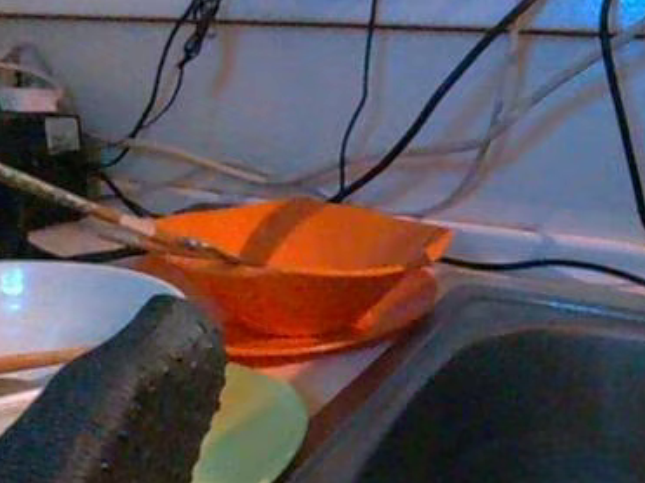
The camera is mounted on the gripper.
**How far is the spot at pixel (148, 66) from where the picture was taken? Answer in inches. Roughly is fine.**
Around 28in.

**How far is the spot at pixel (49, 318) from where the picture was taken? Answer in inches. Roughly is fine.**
Around 13in.

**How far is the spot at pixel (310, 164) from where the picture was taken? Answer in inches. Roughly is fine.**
Around 25in.

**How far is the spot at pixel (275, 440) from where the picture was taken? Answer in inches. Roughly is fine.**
Around 11in.

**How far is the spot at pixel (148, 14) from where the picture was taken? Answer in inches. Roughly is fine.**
Around 27in.

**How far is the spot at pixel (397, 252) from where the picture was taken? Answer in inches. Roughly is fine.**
Around 19in.

